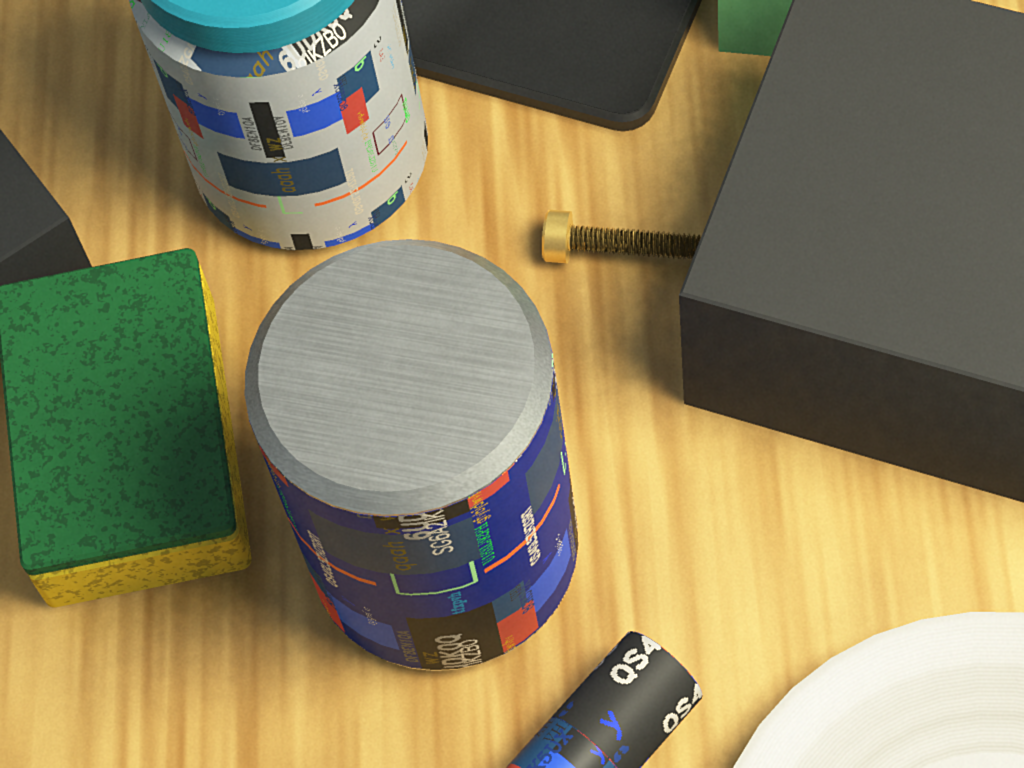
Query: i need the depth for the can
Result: 0.573 m
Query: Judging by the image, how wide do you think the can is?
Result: 0.072 m
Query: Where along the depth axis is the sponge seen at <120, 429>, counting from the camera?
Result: 0.673 m
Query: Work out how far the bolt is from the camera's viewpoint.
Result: 0.710 m
